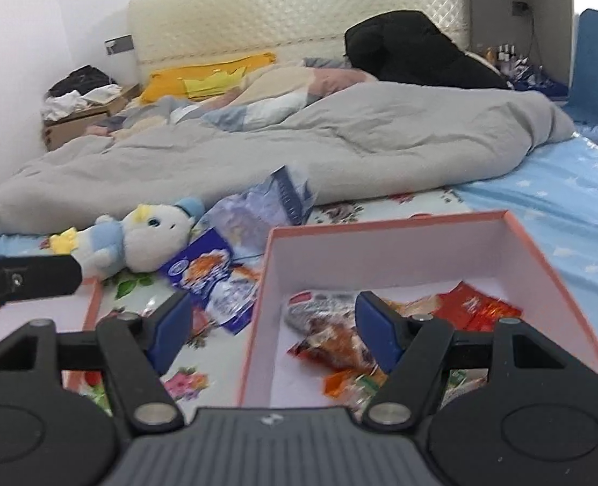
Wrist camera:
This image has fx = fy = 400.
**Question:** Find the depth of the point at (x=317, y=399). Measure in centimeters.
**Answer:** 43 cm

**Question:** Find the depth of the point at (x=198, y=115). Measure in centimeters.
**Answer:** 122 cm

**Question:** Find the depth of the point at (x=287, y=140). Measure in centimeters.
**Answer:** 93 cm

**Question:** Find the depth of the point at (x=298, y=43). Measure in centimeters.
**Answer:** 183 cm

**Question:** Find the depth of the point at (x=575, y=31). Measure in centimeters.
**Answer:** 139 cm

